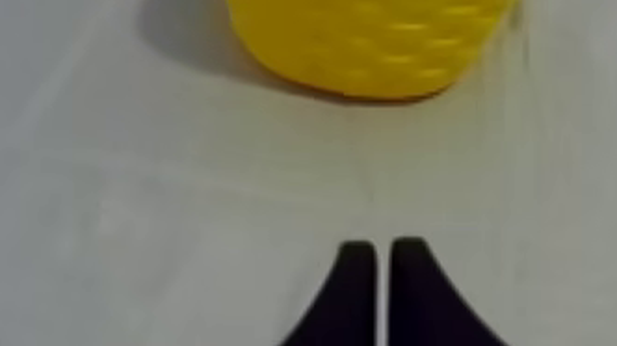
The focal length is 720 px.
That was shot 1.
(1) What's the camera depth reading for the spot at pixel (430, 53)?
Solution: Roughly 39.3 cm
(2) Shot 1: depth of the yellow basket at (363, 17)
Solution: Roughly 37.0 cm
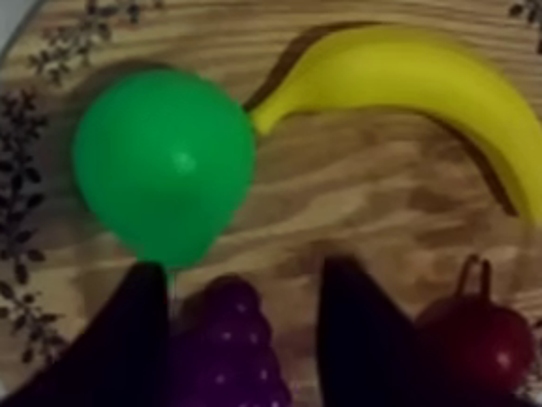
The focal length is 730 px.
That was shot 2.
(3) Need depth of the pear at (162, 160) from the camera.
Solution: Roughly 26.1 cm
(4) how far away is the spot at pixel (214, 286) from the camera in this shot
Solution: Roughly 33.3 cm
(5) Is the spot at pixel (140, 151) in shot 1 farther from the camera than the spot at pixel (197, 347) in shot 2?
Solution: Yes
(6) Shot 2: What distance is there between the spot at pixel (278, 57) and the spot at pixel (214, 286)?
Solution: Roughly 10.8 cm
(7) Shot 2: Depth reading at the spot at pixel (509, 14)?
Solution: Roughly 33.5 cm
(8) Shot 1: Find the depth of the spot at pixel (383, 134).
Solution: Roughly 41.7 cm
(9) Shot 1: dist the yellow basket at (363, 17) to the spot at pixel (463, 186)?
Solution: Roughly 10.8 cm
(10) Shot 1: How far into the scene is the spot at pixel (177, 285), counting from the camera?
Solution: Roughly 33.8 cm
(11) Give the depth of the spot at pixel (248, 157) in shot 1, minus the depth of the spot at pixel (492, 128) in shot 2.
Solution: 8.5 cm
